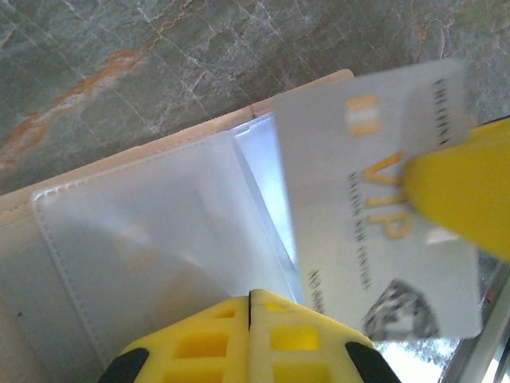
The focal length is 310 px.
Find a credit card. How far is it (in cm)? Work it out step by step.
Location: (358, 199)
Endpoints: (366, 75), (407, 339)
Size in the image = √((407 − 366)² + (339 − 75)²) = 267 px
Real size ≈ 8.3 cm
Depth = focal length × real size / size in the image = 310 × 8.3 / 267 = 9.6 cm
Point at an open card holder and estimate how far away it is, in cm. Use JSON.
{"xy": [119, 231], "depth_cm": 8.3}
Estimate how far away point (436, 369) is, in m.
0.161
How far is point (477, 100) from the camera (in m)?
0.235
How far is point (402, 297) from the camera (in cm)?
9.9
